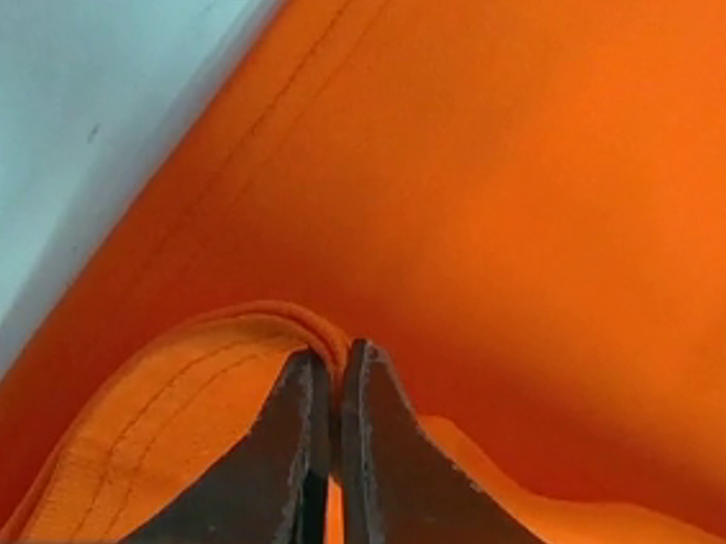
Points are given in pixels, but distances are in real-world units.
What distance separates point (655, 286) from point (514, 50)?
0.092 meters

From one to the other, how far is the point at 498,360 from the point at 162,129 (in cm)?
11.2

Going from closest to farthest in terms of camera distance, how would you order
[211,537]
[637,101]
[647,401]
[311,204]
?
[211,537] < [311,204] < [637,101] < [647,401]

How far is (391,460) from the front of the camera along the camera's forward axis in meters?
0.102

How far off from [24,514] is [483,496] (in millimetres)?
121

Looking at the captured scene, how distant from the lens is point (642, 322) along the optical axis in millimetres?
276

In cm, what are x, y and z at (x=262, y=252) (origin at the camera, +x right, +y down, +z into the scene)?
(-2.0, -0.4, 19.8)

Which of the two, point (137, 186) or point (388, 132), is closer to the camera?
point (137, 186)

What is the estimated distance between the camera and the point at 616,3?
0.223m

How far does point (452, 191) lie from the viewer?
219mm

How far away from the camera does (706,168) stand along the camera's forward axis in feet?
0.867

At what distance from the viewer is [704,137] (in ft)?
0.849

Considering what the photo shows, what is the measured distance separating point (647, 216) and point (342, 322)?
3.61 inches

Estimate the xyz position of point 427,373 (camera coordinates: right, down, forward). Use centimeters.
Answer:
(1.5, 2.4, 23.8)

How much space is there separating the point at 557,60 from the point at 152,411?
11.4 centimetres

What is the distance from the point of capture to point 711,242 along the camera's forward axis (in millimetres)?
280

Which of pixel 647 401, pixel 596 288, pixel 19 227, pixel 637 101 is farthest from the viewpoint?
pixel 647 401

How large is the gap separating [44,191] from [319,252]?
0.194 ft

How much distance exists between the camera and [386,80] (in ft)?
0.647

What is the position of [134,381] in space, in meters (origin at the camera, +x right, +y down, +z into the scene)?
(-0.041, 0.020, 0.182)

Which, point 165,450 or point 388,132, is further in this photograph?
point 388,132

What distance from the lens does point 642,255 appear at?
0.265 meters

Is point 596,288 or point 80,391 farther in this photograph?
point 596,288
